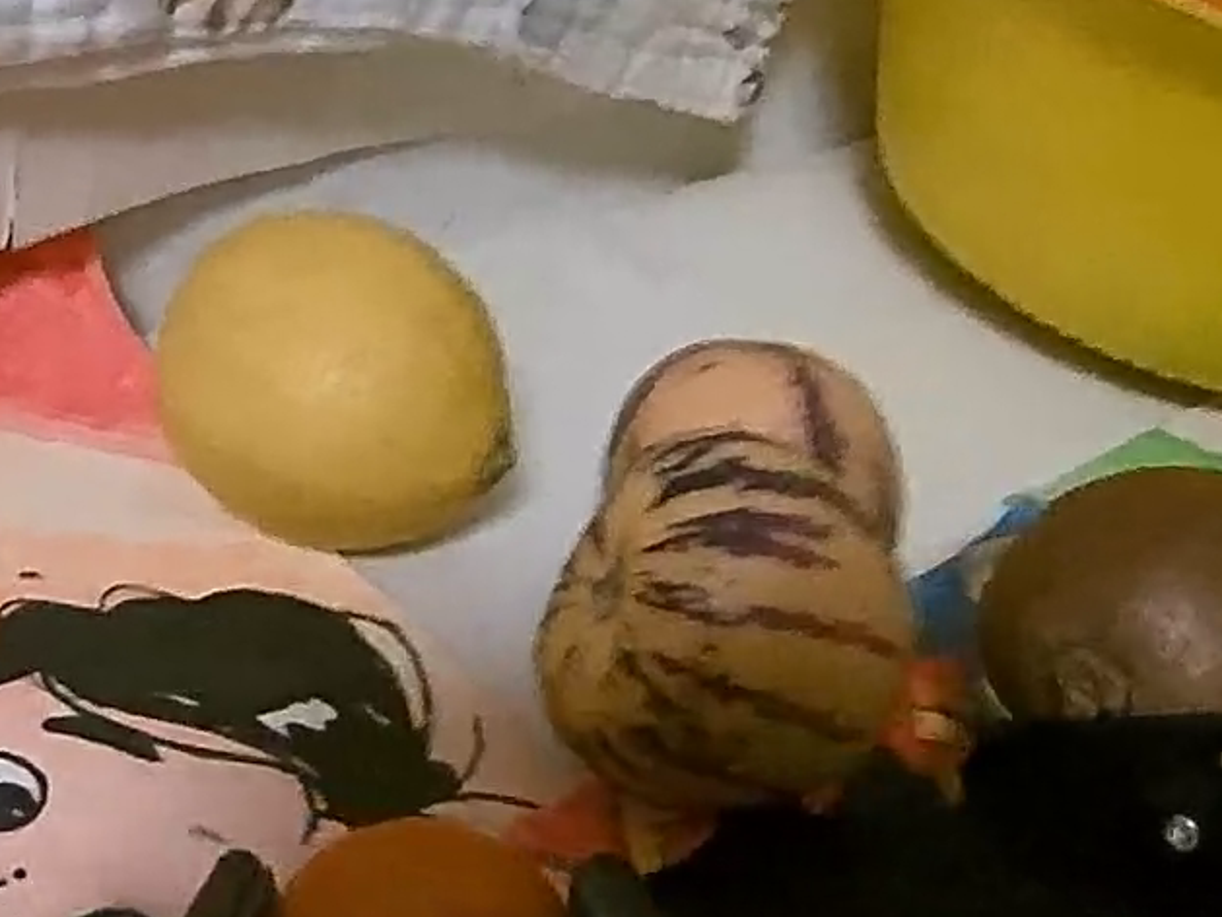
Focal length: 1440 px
If this photo were flipped top to bottom, would the kiwi appear to the left or right of the lemon? Return JSON.
=> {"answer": "right"}
Which way could the kiwi slide in the image and risk hitting the lemon, right or left? Return JSON.
=> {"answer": "left"}
